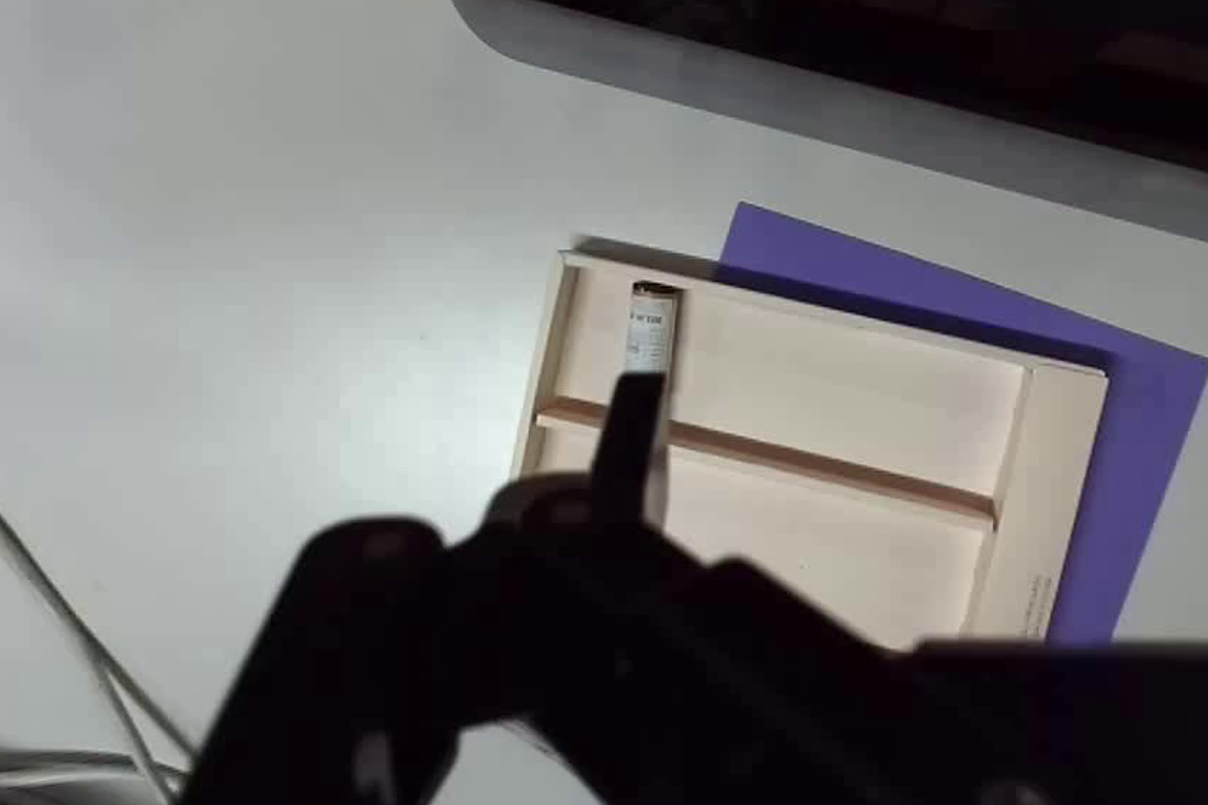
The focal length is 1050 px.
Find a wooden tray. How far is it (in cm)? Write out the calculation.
Location: (883, 441)
Edges: (529, 393), (1071, 526)
Apparent size = sqrt((1071 - 529)^2 + (526 - 393)^2) = 558 px
True size: about 29.0 cm
Distance from the camera = focal length * true size / apparent size = 1050 * 29.0 / 558 = 54.6 cm
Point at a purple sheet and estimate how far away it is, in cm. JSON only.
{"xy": [787, 255], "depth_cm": 54.8}
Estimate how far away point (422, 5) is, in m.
0.555
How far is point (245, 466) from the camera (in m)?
0.585
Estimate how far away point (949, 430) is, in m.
0.546
